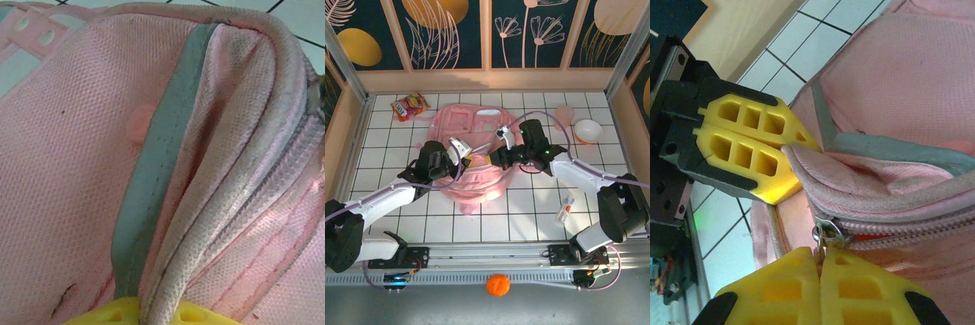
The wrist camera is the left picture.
Relative move from jaws to the grey binding strip seen at (162, 150), in inches? Format: JSON Positive means left and down and forward. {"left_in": -0.2, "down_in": -1.3, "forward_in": 1.2}
does the gripper's pointing line pass within 1 inch of the backpack seen at (5, 237)
Format: JSON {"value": false}
How far is the backpack seen at (5, 237) beyond where the jaws currently end, along the gripper axis, in inches? Format: JSON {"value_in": 2.4}
